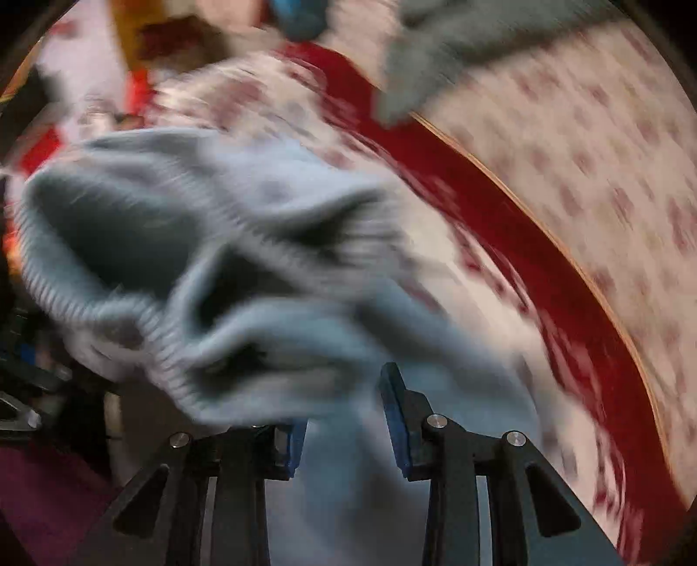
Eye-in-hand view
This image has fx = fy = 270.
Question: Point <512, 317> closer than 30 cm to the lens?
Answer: yes

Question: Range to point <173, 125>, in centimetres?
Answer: 34 cm

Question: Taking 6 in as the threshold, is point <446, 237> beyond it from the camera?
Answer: yes

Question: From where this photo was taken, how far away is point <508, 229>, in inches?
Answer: 10 in

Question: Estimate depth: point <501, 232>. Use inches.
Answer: 11 in

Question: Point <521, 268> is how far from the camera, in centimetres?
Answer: 24 cm

